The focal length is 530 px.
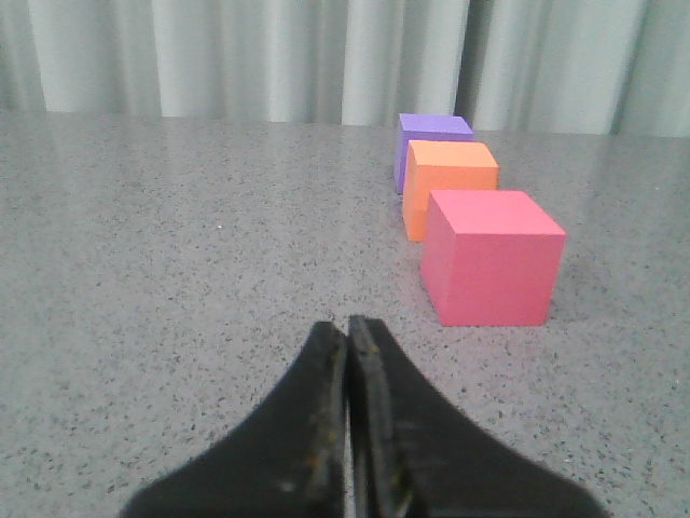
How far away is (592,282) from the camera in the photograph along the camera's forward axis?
35.4 centimetres

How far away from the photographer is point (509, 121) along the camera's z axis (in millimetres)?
714

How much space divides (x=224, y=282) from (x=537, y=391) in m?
0.191

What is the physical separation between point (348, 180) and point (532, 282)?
24.9 cm

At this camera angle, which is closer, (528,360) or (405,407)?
(405,407)

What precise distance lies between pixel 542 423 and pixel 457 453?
19.6cm

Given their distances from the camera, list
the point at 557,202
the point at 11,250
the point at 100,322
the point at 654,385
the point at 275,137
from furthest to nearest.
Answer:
the point at 275,137 → the point at 557,202 → the point at 11,250 → the point at 100,322 → the point at 654,385

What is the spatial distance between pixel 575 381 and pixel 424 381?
208 mm

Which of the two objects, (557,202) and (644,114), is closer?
(557,202)

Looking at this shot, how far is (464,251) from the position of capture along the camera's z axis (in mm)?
280

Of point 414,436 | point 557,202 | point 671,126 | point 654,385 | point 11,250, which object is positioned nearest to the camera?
point 414,436

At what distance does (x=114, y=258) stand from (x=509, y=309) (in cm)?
25.3

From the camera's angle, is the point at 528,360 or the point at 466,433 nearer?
the point at 466,433

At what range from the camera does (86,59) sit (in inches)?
26.13

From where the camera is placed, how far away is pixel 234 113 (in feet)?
2.316

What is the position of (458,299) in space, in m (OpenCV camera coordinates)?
(0.063, 0.036, 0.294)

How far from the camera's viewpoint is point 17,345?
271 millimetres

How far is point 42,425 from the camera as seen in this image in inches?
8.86

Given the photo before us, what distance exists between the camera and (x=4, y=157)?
1.703 feet

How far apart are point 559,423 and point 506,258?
0.279ft

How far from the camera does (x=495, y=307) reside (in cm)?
29.8

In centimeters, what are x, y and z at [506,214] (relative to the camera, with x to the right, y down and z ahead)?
(9.0, -1.2, 29.8)

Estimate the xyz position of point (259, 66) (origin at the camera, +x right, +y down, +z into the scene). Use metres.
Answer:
(-0.110, -0.213, 0.672)
